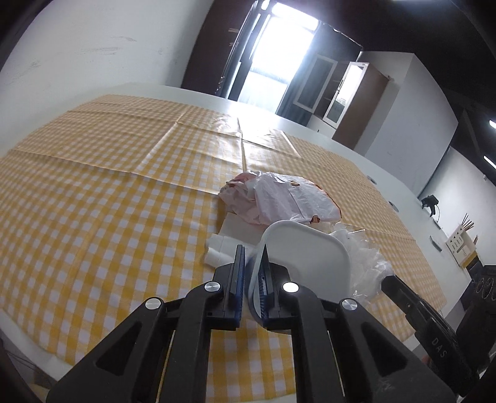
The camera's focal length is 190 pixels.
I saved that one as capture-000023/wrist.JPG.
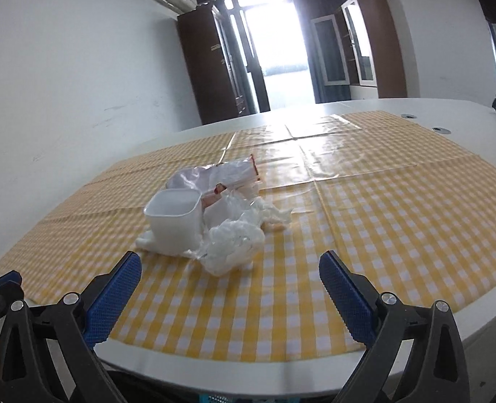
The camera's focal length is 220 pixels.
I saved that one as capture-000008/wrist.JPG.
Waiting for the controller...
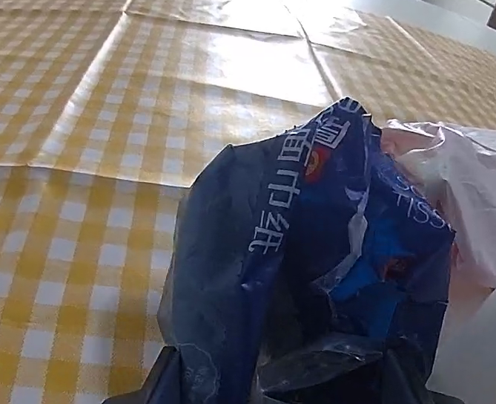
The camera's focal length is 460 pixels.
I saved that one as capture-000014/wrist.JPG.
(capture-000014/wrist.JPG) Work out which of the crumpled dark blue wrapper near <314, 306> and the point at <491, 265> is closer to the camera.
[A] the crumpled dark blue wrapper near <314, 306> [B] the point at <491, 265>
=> A
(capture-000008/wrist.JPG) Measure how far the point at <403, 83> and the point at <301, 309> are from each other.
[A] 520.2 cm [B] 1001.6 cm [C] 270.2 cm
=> C
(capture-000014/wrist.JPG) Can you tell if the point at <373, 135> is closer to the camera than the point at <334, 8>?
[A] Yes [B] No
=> A
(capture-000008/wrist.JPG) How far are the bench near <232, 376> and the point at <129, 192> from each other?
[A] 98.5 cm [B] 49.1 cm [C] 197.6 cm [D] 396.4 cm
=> B
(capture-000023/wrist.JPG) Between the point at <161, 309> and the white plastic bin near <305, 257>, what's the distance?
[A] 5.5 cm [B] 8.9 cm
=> B
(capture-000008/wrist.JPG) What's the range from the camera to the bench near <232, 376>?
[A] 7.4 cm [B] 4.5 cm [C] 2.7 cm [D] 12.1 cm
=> D
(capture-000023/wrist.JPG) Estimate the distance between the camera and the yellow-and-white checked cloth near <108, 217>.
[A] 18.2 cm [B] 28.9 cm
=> A
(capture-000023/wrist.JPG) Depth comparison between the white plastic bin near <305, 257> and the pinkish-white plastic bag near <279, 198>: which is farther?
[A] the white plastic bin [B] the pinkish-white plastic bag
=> B
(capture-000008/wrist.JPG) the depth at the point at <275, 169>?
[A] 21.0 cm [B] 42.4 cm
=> B
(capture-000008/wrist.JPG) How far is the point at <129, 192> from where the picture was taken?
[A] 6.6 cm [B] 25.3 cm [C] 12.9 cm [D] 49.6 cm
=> D
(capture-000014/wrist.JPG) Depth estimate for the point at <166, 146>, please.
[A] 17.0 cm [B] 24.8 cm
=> B
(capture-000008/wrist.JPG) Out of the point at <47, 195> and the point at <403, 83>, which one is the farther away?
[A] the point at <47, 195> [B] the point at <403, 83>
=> B
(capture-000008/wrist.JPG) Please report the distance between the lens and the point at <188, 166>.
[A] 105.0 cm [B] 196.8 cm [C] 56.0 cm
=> C
